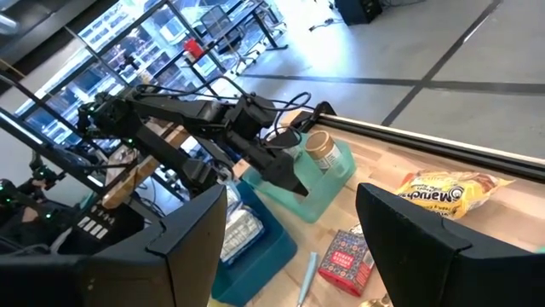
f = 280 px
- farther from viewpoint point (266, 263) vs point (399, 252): Point (266, 263)
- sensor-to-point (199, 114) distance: 0.54 metres
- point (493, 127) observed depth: 1.43 metres
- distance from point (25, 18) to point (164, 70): 1.78 metres
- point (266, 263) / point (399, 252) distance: 0.48 metres
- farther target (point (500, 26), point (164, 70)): Point (164, 70)
